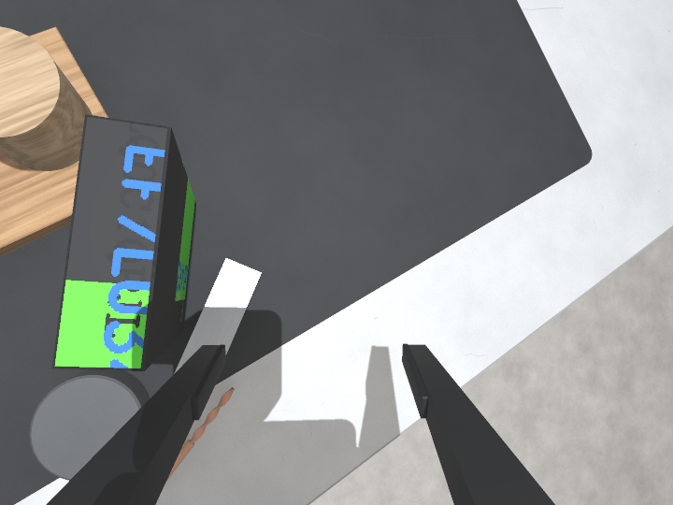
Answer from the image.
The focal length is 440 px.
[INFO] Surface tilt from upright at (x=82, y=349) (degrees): 90°
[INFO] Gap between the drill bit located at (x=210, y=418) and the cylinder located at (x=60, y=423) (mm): 17 millimeters
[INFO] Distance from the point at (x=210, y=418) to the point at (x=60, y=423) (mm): 61 millimeters
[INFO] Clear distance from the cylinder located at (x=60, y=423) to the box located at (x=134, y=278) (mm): 19 millimeters
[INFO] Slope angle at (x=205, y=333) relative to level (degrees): 0°
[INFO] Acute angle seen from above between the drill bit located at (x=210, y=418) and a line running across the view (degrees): 52°
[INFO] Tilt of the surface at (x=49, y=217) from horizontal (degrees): 1°
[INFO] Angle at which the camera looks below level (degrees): 75°
